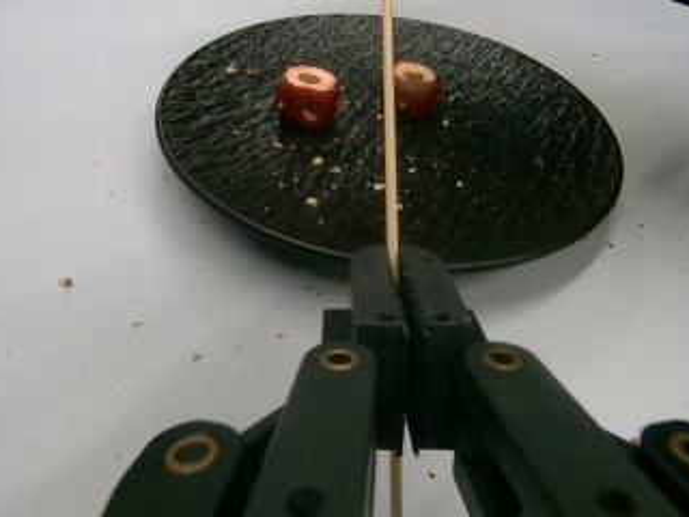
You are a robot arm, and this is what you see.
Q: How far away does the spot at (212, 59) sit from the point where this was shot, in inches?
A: 9.3 inches
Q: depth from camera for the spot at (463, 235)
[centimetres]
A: 16.9 centimetres
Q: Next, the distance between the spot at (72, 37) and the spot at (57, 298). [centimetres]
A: 21.0 centimetres
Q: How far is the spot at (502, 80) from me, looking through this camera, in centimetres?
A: 25.8 centimetres
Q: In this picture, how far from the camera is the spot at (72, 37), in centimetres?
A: 28.5 centimetres
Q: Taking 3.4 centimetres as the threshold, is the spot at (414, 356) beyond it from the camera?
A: yes
